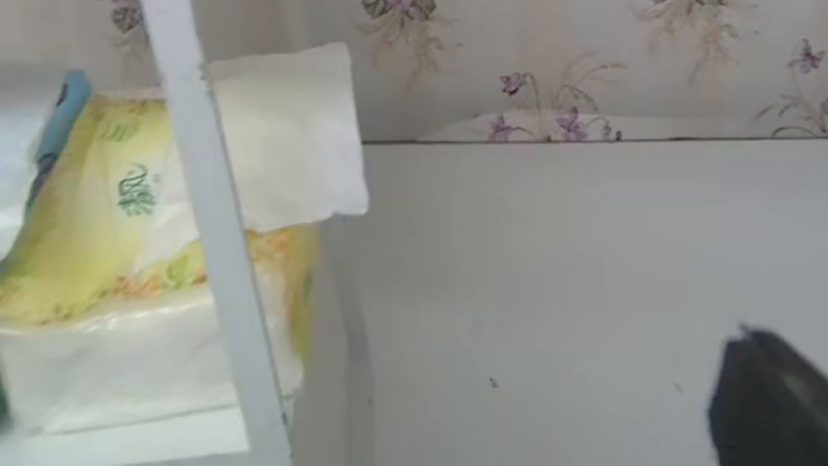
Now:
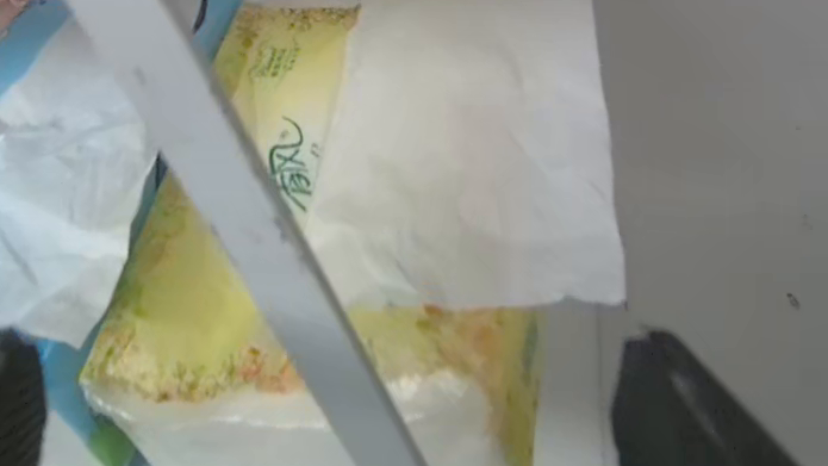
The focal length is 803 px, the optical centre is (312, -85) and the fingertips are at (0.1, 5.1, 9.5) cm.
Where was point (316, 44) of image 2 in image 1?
[152, 120]
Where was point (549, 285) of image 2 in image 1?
[324, 211]
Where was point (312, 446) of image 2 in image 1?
[171, 334]
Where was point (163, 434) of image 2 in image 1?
[35, 359]
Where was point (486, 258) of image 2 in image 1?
[283, 208]
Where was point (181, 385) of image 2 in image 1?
[58, 315]
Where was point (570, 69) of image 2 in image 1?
[336, 119]
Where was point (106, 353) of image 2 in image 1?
out of view
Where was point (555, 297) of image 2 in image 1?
[328, 215]
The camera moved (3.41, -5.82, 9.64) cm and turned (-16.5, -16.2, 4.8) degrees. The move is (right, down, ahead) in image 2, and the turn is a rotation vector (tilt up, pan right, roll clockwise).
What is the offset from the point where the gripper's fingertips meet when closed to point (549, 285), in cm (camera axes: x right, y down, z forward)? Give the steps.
In image 1: (324, 211)
Lens distortion: small
With the camera's turn undone = (324, 211) rotated by (16.5, 16.2, -4.8) degrees = (567, -37)
Shift in y = -37 − 285 = -322 px
Pixels from centre = -37 − (-85) = 48 px
Depth = (focal length × move down − pixels from centre × move ahead) / shift = (803 × (-5.82) − 48 × 9.64) / (-322) = (-4673.46 − 462.72) / (-322) = -5136.18 / (-322) = 16.0 cm
Right of the camera ≈ 4.7 cm
Down from the camera ≈ 6.8 cm
Offset = (right, down, depth) − fingertips = (4.7, 6.8, 16.0) − (0.1, 5.1, 9.5) = (4.6, 1.7, 6.5) cm
Between the fingers? no
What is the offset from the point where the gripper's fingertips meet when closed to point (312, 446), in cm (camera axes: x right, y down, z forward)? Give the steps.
In image 1: (171, 334)
Lens distortion: small
With the camera's turn undone = (171, 334) rotated by (16.5, 16.2, -4.8) degrees = (427, 70)
Shift in y = 70 − 446 = -376 px
Pixels from centre = 70 − (-85) = 155 px
Depth = (focal length × move down − pixels from centre × move ahead) / shift = (803 × (-5.82) − 155 × 9.64) / (-376) = (-4673.46 − 1494.2) / (-376) = -6167.66 / (-376) = 16.4 cm
Right of the camera ≈ 0.0 cm
Down from the camera ≈ 10.1 cm
Offset = (right, down, depth) − fingertips = (0.0, 10.1, 16.4) − (0.1, 5.1, 9.5) = (-0.1, 5.0, 6.9) cm
Between the fingers? no
